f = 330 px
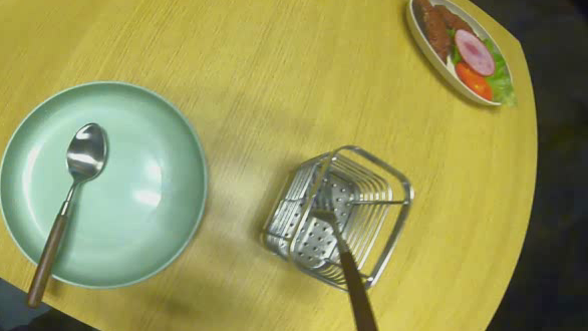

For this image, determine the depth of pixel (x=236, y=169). ~0.309 meters
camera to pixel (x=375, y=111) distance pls ~0.365 meters
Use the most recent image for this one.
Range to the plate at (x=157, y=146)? ~0.288 meters
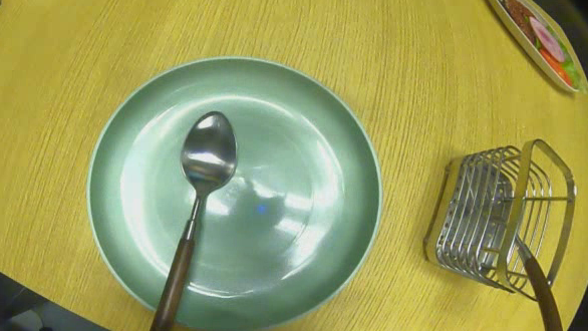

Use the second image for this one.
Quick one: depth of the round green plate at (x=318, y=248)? ~0.233 meters
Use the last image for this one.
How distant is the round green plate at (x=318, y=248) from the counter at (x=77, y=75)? ~0.264 meters
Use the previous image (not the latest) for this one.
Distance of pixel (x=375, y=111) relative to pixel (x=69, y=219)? ~0.347 meters
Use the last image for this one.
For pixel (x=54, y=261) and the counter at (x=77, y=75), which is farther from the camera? The counter at (x=77, y=75)
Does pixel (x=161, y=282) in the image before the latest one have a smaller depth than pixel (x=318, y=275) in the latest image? No
